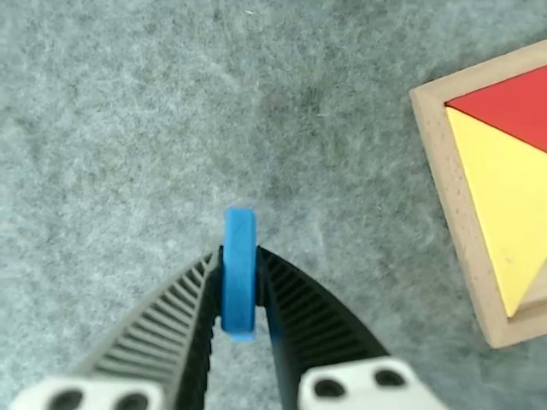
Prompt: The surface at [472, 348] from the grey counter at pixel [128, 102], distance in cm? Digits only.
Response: 17.9

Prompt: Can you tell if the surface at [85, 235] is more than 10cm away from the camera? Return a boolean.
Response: True

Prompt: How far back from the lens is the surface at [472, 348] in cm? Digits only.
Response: 17.2

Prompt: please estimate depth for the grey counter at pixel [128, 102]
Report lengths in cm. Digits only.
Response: 15.6

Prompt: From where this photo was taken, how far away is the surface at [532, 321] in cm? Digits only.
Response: 16.2

